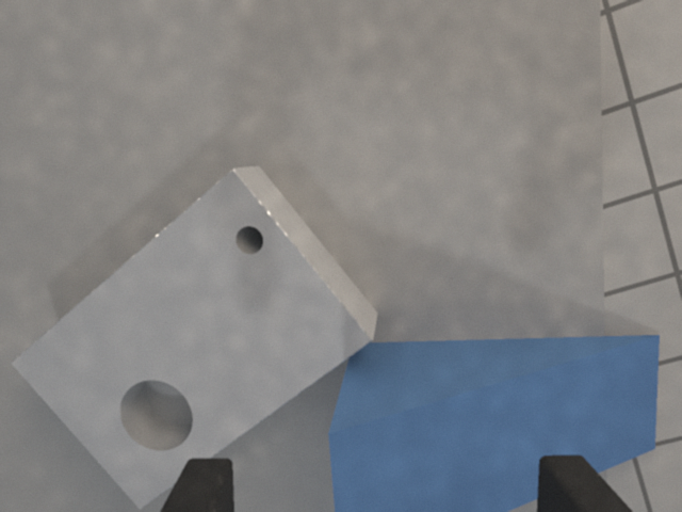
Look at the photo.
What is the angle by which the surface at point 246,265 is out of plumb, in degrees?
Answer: roughly 90°
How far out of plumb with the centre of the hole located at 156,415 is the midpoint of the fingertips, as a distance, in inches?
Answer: roughly 3.6 inches
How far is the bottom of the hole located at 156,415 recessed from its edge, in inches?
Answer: roughly 0.8 inches
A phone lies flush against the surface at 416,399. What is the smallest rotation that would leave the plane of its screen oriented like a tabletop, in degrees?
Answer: roughly 90°
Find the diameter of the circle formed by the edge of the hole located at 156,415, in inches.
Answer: roughly 1.2 inches
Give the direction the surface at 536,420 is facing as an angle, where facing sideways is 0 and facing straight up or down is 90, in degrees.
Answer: roughly 59°
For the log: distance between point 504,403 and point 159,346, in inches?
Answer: roughly 5.0 inches
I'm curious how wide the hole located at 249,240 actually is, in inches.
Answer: roughly 0.4 inches
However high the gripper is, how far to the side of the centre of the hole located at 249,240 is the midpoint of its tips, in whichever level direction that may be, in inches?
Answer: roughly 3.0 inches
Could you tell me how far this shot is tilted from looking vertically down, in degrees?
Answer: roughly 13°
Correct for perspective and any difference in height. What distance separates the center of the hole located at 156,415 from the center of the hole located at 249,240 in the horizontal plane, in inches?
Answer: roughly 3.2 inches
